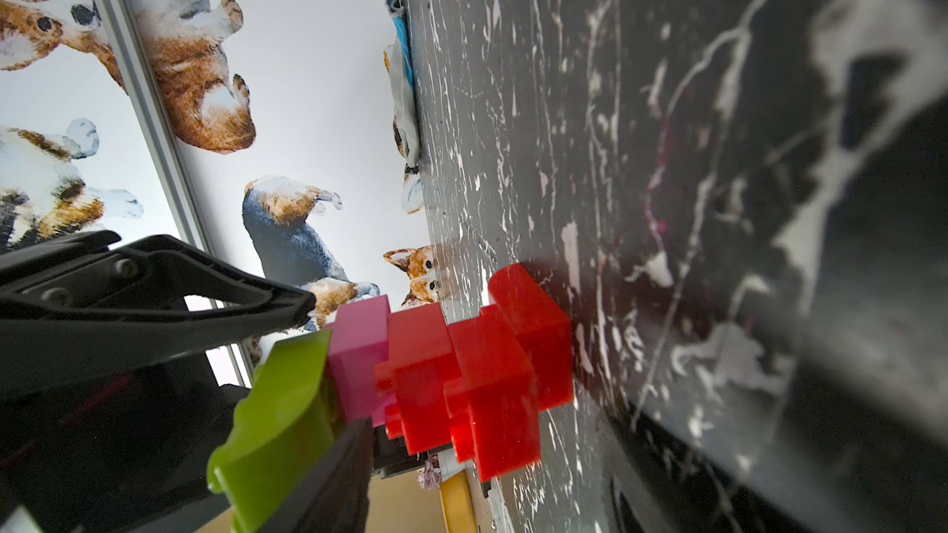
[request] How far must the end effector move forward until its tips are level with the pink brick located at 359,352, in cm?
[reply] 2.1cm
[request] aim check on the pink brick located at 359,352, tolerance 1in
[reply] no
